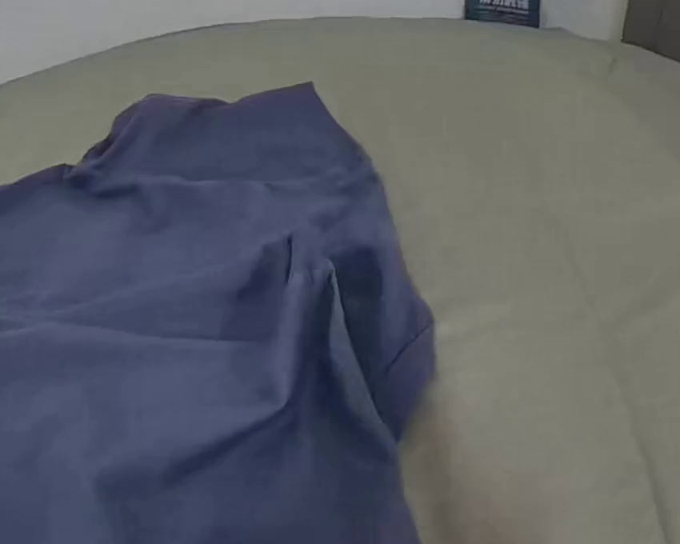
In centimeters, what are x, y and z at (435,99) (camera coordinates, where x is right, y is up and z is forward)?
(8.9, 16.4, 41.1)

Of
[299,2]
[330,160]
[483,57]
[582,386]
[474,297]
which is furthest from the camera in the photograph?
[299,2]

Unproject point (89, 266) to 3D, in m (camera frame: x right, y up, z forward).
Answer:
(-0.135, 0.008, 0.225)

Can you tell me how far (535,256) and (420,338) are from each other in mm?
99

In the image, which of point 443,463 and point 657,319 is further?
point 657,319

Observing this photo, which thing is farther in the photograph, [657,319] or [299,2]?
[299,2]

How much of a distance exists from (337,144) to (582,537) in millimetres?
261

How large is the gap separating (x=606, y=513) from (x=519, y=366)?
0.074 meters

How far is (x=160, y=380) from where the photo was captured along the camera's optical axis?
0.175 metres

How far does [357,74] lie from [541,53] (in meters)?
0.322

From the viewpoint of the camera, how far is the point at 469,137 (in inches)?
13.76

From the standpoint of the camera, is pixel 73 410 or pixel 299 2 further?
pixel 299 2

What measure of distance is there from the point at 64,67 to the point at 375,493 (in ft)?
3.103

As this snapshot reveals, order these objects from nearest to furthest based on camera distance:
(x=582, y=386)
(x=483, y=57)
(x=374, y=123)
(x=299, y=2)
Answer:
(x=582, y=386), (x=374, y=123), (x=483, y=57), (x=299, y=2)

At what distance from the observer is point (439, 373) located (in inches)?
7.28

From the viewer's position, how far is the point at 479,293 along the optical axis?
222 mm

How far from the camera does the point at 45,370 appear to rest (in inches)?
6.93

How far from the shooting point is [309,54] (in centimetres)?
55.1

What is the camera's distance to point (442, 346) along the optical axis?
0.195 m

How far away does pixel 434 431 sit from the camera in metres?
0.165

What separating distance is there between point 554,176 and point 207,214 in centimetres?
23.9

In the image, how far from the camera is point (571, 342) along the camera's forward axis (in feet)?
0.652

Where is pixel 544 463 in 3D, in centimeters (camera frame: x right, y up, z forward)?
(8.1, -7.1, 15.5)
